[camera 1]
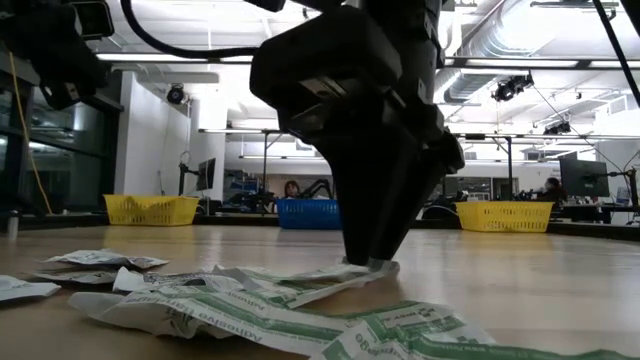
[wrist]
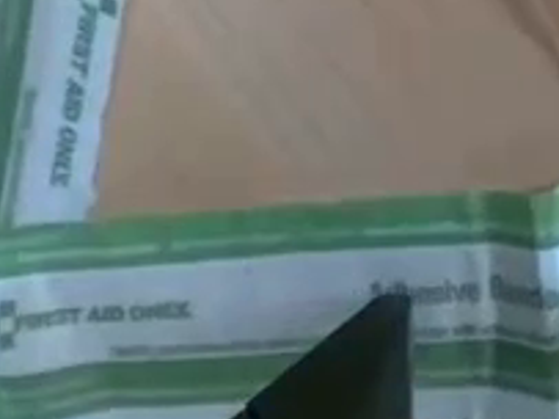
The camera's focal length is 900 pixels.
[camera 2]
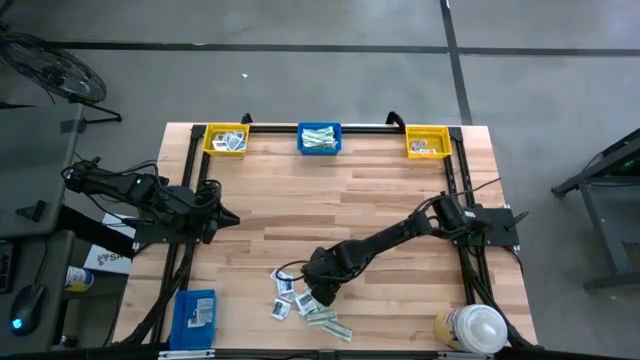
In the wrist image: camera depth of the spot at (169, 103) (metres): 0.11
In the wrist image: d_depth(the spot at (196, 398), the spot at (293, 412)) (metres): 0.05
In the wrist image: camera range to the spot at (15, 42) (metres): 0.11
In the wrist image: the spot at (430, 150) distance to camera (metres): 0.10
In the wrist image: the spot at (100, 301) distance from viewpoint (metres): 0.12
